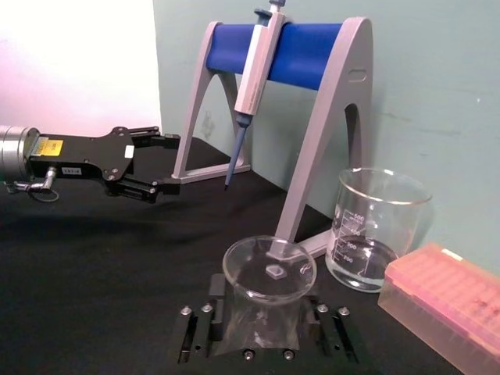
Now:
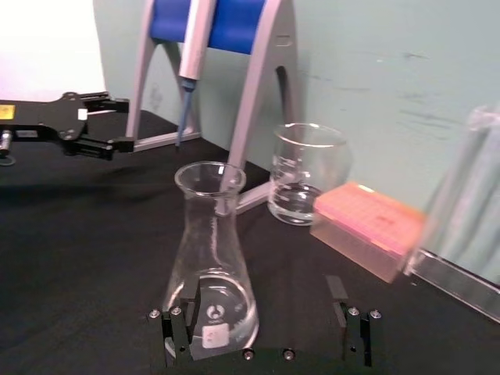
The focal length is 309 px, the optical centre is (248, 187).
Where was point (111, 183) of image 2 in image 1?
[154, 220]
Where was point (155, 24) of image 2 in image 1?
[213, 55]
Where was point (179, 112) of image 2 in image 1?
[231, 143]
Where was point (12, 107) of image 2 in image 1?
[60, 142]
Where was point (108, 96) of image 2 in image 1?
[157, 131]
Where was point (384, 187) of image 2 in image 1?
[477, 255]
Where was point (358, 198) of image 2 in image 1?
[443, 268]
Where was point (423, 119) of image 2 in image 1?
out of view
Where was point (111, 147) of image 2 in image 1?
[155, 190]
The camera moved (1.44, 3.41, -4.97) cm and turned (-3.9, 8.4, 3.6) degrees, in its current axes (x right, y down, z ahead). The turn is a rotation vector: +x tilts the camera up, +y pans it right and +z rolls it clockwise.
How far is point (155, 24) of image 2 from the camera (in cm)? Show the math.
In image 1: (213, 55)
Lens distortion: small
With the camera's turn undone = (213, 55) rotated by (3.9, -8.4, -3.6) degrees = (154, 29)
Shift in y = 29 - 24 = 5 px, too small to triangulate
Depth ~ 50.2 cm
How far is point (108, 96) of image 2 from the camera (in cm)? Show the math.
In image 1: (157, 131)
Lens distortion: small
With the camera's turn undone = (157, 131) rotated by (3.9, -8.4, -3.6) degrees = (99, 113)
Shift in y = 113 - 96 = 17 px
Pixels from centre = 113 - 187 = -74 px
Depth = (focal length * move down - pixels from centre * move ahead) / shift = (309 * 3.41 - (-74) * (-4.97)) / 17 = (1053.69 - 367.78) / 17 = 685.91 / 17 = 40.3 cm
